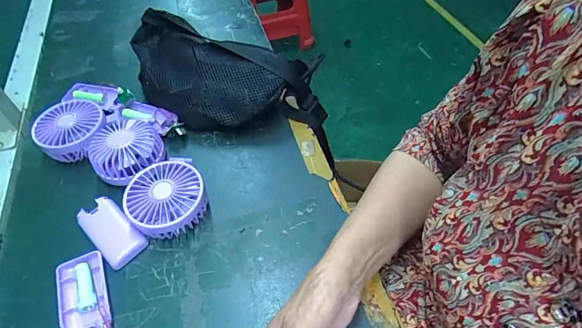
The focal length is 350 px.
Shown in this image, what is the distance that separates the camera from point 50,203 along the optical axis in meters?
0.446

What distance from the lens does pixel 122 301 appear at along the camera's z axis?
355 mm

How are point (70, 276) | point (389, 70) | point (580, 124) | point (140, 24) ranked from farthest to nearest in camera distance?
point (389, 70), point (140, 24), point (70, 276), point (580, 124)

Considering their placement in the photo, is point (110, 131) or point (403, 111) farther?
point (403, 111)

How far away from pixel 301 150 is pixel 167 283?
23.0cm

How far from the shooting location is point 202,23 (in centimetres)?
67.6

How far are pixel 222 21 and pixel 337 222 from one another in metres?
0.489

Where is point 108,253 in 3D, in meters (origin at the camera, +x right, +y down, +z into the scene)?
(-0.200, 0.099, 0.381)

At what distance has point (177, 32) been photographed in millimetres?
526

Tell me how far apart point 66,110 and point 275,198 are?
318 mm

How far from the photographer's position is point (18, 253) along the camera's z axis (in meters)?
0.401

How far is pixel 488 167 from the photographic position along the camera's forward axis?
250 mm

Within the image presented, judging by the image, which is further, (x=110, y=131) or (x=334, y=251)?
(x=110, y=131)

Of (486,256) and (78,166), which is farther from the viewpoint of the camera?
(78,166)

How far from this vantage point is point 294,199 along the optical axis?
16.79 inches

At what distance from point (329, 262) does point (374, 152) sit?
1234 millimetres

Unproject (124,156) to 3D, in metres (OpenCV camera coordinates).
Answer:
(-0.203, -0.009, 0.425)

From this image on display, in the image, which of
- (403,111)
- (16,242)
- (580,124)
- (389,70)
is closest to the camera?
(580,124)

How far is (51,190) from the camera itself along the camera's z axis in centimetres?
45.7

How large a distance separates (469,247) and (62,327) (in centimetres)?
37.0

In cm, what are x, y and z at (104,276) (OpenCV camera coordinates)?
(-19.7, 11.8, 36.6)

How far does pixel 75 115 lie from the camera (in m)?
0.470

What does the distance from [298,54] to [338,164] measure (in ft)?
3.647
